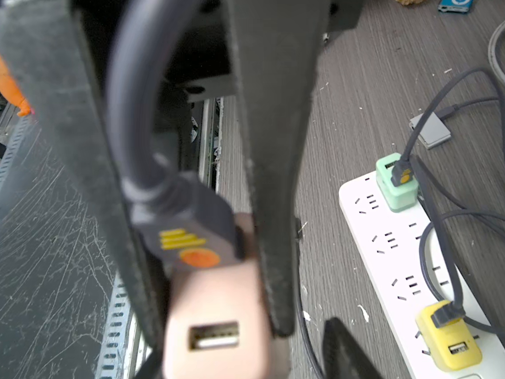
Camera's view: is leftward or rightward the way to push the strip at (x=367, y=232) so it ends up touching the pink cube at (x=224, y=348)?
leftward
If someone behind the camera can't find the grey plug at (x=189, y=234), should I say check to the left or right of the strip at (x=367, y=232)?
left
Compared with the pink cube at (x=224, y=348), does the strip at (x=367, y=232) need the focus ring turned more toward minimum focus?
no
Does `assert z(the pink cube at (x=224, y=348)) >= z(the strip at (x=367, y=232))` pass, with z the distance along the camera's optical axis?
no
